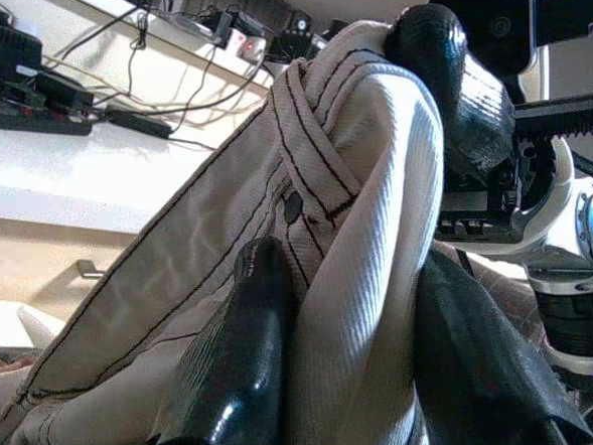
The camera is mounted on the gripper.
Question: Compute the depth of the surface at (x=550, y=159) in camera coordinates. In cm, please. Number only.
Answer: 14.0

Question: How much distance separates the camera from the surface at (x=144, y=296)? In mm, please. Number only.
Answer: 133

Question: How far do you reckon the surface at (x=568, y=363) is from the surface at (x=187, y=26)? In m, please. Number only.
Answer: 0.929

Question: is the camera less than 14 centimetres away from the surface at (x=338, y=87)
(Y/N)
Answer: Y

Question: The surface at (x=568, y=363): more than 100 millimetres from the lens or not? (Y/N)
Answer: Y

